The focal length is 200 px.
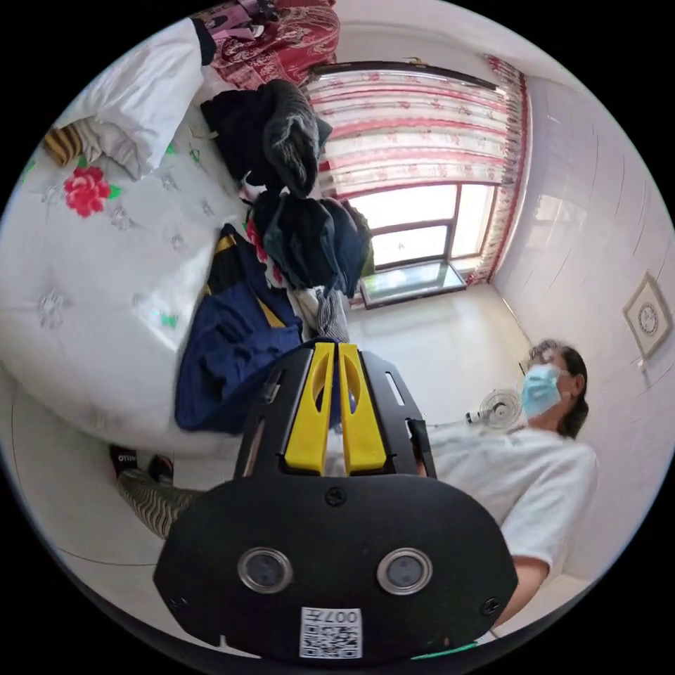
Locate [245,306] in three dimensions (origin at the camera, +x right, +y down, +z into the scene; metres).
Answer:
(-0.196, -0.079, 0.383)

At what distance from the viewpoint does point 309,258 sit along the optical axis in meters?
0.635

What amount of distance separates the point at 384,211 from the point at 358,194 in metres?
0.393

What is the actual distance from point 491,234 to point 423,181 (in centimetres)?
119.0

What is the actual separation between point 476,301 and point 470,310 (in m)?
0.200

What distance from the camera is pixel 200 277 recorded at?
268 mm

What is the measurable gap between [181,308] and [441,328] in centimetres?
245.8

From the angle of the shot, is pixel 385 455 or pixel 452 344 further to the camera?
pixel 452 344

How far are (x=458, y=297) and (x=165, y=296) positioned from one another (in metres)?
2.868

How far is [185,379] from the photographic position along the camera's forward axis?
0.647ft

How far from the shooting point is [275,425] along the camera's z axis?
0.232 ft

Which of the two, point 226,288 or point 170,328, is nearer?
point 170,328

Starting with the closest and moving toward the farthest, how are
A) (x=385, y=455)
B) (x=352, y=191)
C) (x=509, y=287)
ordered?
(x=385, y=455) → (x=352, y=191) → (x=509, y=287)

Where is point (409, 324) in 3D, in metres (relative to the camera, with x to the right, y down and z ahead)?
(0.852, -0.234, 2.303)

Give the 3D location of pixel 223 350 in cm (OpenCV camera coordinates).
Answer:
(-18.5, 1.1, 28.3)

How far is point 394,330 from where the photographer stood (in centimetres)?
231.5

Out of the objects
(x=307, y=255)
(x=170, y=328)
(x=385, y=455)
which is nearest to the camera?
(x=385, y=455)

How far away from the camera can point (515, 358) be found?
5.941ft

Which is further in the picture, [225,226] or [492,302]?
[492,302]

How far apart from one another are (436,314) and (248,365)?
2.412m

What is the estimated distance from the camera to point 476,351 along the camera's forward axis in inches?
77.71

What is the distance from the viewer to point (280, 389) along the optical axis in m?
0.085

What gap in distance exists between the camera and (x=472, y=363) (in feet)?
6.319
